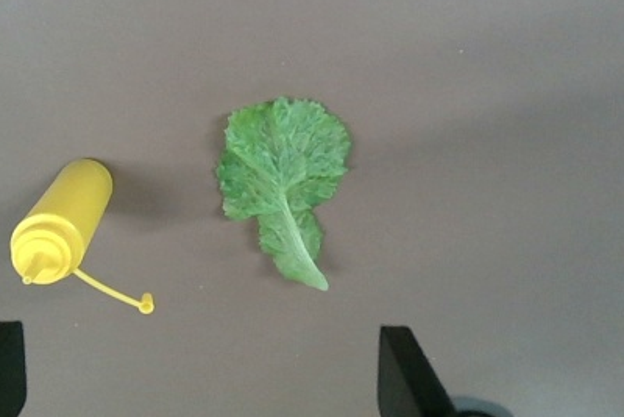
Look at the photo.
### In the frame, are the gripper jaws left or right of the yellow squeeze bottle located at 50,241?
right

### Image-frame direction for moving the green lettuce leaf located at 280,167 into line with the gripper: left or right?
left

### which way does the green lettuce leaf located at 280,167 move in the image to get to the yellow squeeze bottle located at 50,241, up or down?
down

